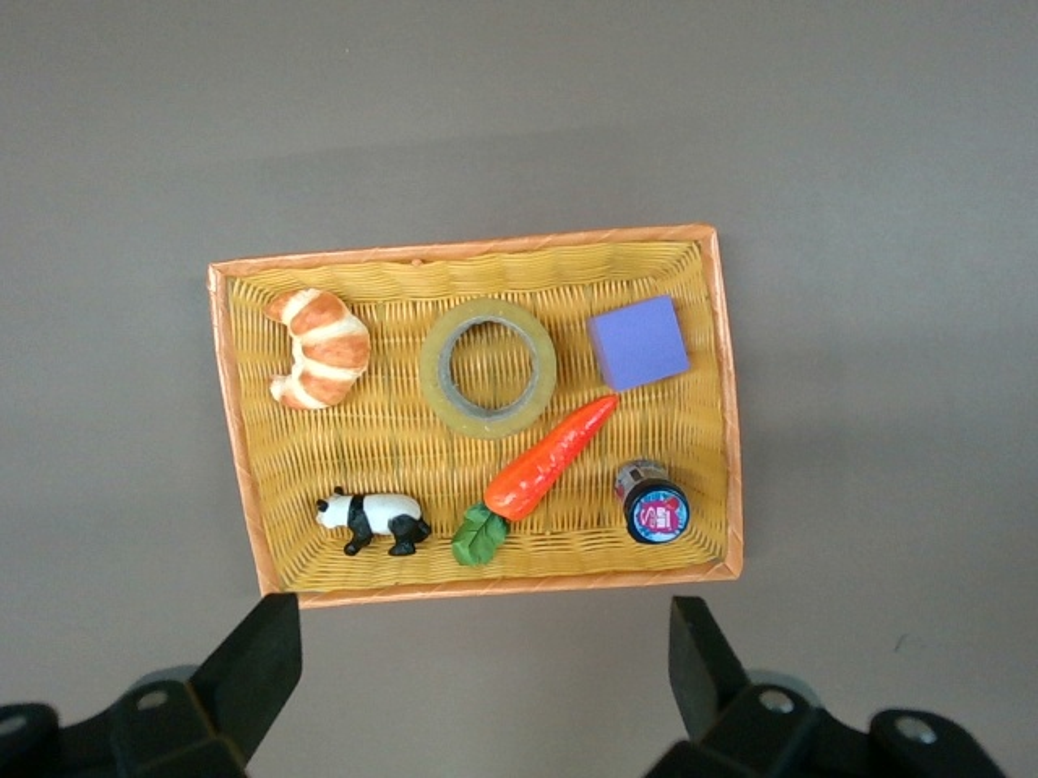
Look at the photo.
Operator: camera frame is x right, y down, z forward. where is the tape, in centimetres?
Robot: (-4.6, 1.7, 50.3)
